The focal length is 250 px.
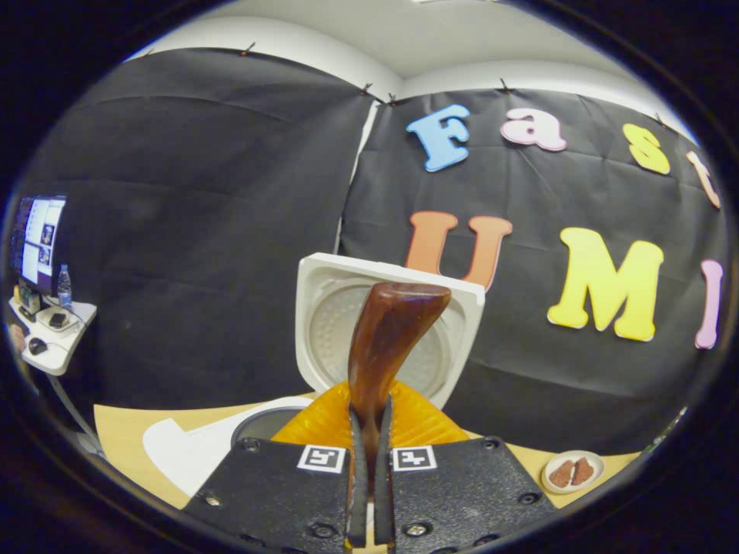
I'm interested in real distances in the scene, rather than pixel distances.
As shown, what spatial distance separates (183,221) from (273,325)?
0.483 metres

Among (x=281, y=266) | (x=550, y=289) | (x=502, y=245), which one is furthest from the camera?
(x=281, y=266)

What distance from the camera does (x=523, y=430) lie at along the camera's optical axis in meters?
0.441

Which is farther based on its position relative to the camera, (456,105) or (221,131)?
(456,105)

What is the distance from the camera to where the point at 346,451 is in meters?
0.060

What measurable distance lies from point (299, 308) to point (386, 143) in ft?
2.856

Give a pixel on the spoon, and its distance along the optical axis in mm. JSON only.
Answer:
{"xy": [385, 338], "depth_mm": 83}

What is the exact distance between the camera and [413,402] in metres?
0.102

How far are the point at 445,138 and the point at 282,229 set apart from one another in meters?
0.677

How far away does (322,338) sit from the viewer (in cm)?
29.0

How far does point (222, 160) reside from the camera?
591mm

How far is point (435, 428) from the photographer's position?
78 millimetres

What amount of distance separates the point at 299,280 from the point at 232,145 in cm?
68.1

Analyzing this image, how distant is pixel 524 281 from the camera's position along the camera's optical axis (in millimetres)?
553

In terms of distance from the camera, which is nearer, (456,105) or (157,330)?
(157,330)

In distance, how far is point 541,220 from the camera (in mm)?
543

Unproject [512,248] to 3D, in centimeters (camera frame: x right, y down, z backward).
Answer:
(38.6, -8.8, -58.4)

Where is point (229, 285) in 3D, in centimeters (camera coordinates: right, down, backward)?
(-42.8, 2.9, -67.1)
